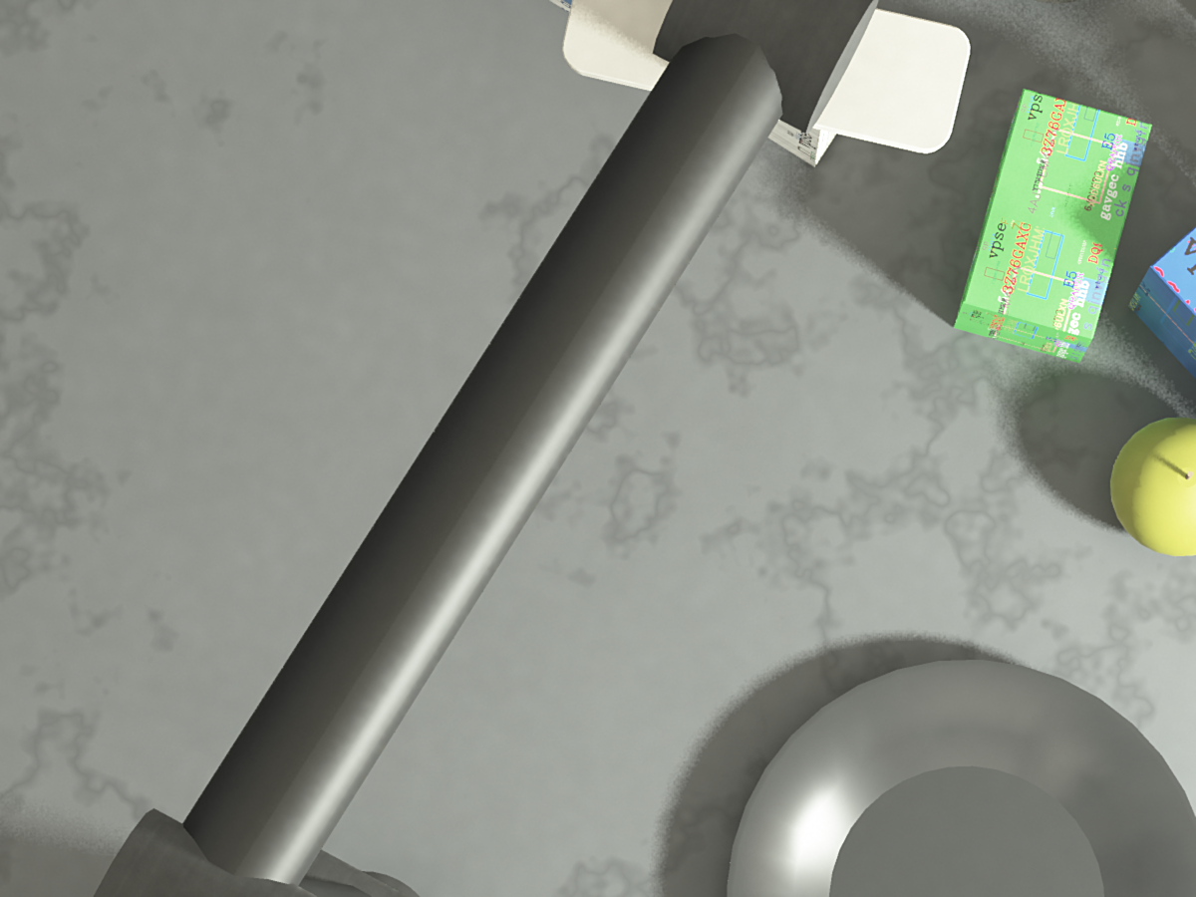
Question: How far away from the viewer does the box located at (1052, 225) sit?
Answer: 2.11m

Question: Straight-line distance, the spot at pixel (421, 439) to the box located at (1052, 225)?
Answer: 0.31m

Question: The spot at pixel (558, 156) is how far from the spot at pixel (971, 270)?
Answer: 0.20m

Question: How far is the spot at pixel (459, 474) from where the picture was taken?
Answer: 1.47m

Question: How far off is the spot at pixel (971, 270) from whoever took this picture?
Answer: 2.13m

